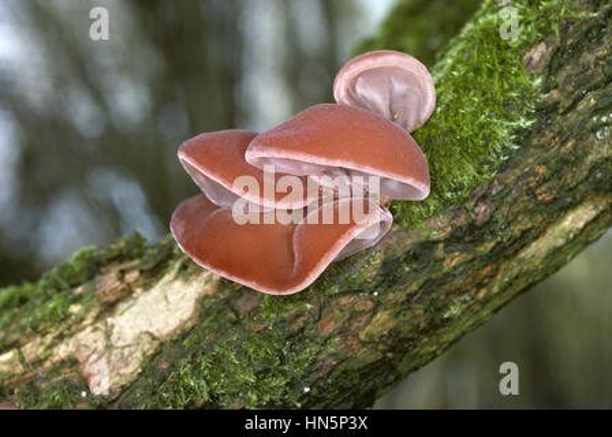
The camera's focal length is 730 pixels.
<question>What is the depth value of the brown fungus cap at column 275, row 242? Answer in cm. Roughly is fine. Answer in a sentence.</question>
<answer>The distance between the lens and the brown fungus cap at column 275, row 242 is 17 cm.</answer>
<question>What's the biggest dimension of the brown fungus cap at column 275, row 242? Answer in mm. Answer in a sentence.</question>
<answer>A ruler laid along the brown fungus cap at column 275, row 242 would read about 48 mm.</answer>
